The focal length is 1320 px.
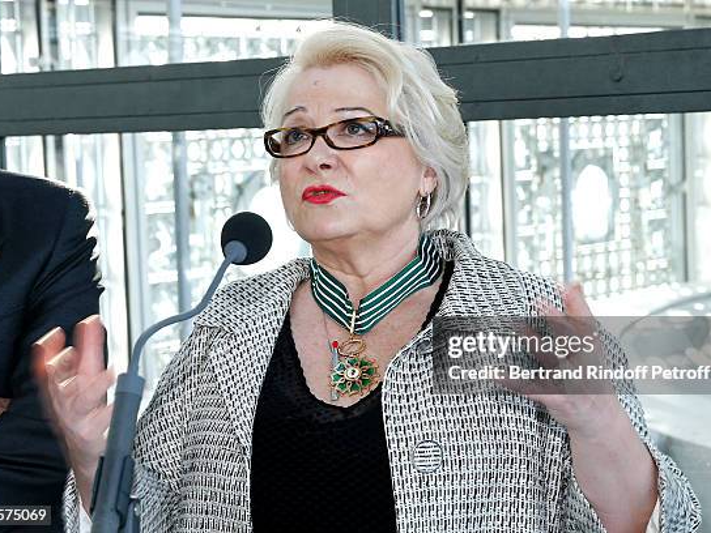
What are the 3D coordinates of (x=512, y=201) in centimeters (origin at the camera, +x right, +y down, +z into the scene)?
(34, -14, 288)

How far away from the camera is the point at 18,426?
2.50 m

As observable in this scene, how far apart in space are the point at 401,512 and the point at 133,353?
1.88 feet

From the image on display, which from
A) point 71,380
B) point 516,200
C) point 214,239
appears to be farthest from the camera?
point 214,239

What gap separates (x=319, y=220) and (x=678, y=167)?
2.73ft

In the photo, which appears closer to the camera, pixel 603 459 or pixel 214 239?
pixel 603 459

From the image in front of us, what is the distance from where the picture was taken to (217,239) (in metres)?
3.37

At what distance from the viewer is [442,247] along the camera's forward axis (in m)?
2.43

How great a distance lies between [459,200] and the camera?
8.02ft

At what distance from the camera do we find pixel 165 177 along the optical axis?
3424 millimetres

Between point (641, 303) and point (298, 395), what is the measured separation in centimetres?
84

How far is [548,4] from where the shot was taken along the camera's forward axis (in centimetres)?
272

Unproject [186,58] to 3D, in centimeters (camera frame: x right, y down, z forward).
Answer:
(-42, -52, 328)

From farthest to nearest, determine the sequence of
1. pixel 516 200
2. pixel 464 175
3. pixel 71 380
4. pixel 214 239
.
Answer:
1. pixel 214 239
2. pixel 516 200
3. pixel 464 175
4. pixel 71 380

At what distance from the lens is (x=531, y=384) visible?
2015 mm

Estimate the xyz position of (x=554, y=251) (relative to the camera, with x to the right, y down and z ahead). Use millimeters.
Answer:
(426, -32, 2832)

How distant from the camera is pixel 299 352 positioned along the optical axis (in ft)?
7.61

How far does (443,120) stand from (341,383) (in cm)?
50

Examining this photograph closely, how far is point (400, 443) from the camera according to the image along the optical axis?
213 centimetres

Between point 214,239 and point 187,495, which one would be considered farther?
point 214,239

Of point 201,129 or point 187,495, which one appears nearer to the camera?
point 187,495

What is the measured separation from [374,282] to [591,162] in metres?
0.65

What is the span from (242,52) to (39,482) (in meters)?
1.17
